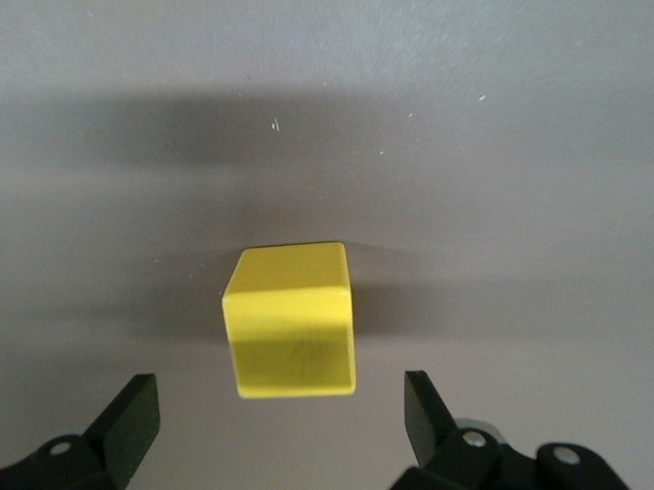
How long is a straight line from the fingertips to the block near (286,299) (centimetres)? Close to 3.3 centimetres.
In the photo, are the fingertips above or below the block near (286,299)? In the photo, the fingertips are below the block near (286,299).
